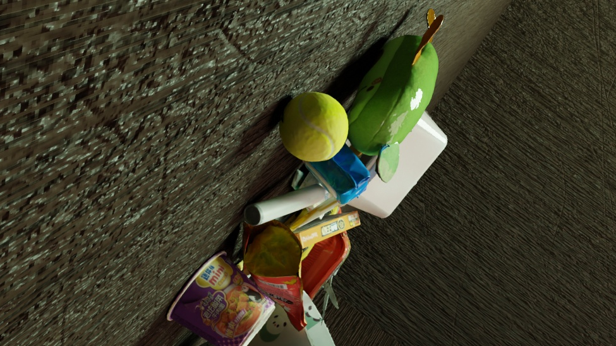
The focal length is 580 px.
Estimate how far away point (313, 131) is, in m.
0.514
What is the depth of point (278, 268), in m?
0.761
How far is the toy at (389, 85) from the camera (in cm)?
72.6
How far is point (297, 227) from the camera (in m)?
0.827
